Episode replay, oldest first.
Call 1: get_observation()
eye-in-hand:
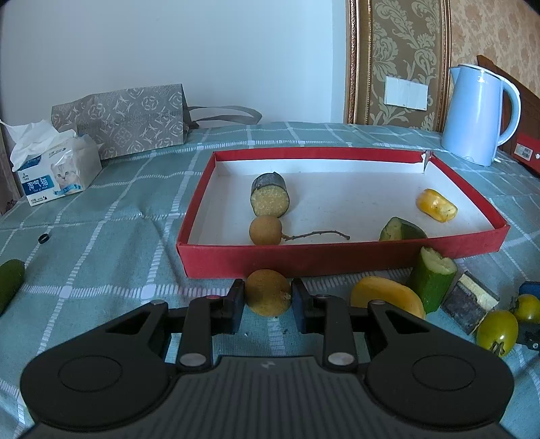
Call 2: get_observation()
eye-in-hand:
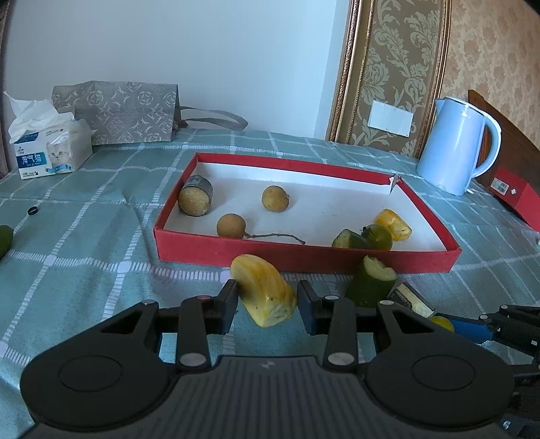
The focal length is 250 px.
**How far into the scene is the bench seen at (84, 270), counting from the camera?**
around 17.4cm

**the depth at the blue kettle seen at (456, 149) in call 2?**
around 46.5cm

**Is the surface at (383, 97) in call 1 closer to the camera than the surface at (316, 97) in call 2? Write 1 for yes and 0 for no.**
1

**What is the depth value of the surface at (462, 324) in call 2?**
around 14.7cm

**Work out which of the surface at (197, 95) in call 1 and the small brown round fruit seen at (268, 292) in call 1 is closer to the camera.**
the small brown round fruit seen at (268, 292) in call 1

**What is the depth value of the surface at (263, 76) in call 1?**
around 64.9cm

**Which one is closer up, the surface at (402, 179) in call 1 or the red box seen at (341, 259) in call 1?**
the red box seen at (341, 259) in call 1

